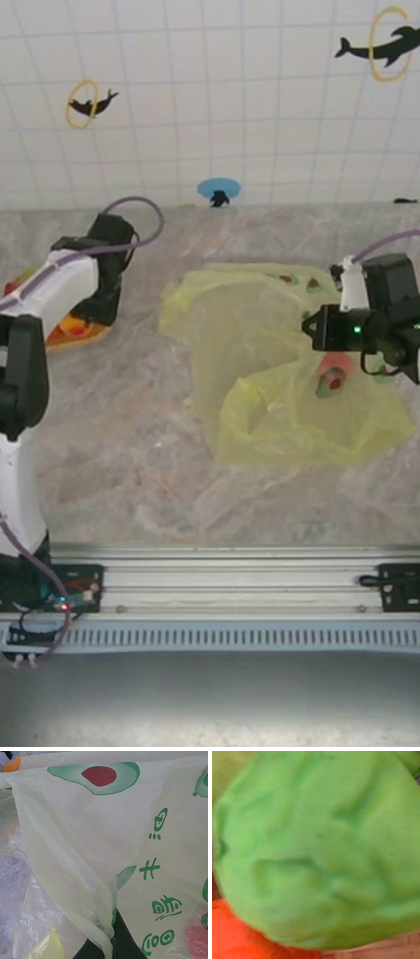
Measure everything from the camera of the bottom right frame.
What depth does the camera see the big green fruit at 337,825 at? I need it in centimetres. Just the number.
7.6

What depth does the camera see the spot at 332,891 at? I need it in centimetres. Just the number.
7.9

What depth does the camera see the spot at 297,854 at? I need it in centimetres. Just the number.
8.0

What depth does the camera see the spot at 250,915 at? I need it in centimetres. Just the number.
9.4

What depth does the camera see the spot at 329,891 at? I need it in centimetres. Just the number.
7.9

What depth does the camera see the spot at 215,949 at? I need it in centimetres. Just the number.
11.8

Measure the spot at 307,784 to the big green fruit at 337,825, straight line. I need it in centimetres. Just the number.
1.2

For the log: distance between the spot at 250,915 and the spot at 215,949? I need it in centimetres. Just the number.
3.3

